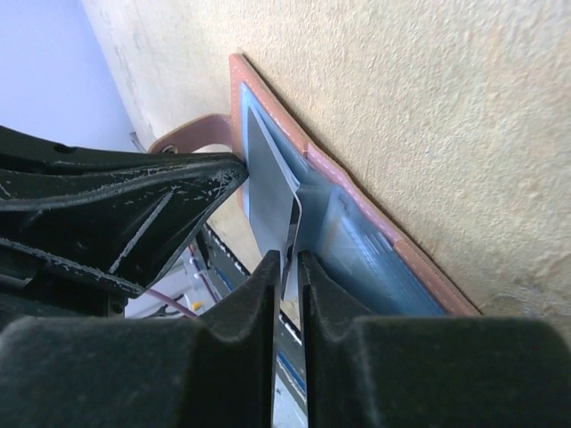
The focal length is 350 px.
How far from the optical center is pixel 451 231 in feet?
0.276

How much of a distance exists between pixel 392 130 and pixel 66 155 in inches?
5.50

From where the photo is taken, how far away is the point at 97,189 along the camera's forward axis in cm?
14.2

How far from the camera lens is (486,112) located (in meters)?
0.065

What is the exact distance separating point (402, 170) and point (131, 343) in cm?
7.6

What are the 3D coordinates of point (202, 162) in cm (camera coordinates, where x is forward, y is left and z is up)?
(16.2, 4.1, 2.6)

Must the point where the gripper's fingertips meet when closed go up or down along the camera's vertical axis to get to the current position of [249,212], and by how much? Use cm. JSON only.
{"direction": "up", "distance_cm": 1.9}

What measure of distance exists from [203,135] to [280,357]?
8.10 inches

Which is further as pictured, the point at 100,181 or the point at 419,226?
the point at 100,181

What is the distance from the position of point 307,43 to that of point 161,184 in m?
0.092

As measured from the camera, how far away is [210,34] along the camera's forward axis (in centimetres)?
16.0

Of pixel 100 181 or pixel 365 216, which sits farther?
pixel 100 181

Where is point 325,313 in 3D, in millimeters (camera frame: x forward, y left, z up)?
(81, -8, -22)

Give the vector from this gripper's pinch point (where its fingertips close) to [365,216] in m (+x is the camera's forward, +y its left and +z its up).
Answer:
(-0.042, -0.024, 0.017)

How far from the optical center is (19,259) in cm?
13.7

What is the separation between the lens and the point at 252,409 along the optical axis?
6.9cm

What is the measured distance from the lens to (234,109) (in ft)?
0.530

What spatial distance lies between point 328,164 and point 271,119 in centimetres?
3.2

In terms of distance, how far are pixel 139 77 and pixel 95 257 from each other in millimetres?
275

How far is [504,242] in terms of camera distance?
73mm

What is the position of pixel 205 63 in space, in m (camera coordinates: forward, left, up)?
(0.180, 0.044, 0.080)

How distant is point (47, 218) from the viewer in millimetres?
146

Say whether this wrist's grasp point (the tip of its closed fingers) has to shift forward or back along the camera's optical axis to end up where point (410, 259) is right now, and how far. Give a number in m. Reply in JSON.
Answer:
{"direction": "back", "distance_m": 0.051}

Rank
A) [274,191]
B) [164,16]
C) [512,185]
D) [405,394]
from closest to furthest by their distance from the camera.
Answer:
[405,394]
[512,185]
[274,191]
[164,16]

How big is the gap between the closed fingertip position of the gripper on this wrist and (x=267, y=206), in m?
0.030

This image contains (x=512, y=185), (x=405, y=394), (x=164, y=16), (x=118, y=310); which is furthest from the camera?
(x=164, y=16)

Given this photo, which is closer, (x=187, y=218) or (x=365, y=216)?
(x=365, y=216)
